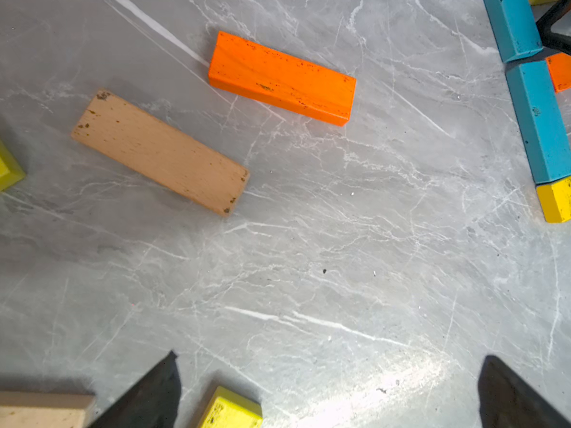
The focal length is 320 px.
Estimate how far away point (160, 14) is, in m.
0.196
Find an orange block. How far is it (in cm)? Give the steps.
Position in the image: (251, 70)
Edge pixels: (212, 57), (353, 102)
Apparent size = sqrt((353 - 212)**2 + (102 - 57)**2) = 148 px
Real size ~ 8.7 cm
Distance from the camera = focal length * real size / apparent size = 320 * 8.7 / 148 = 18.8 cm
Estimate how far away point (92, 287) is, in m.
0.172
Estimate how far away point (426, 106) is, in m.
0.240
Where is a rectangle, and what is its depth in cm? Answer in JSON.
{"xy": [120, 130], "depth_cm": 17.1}
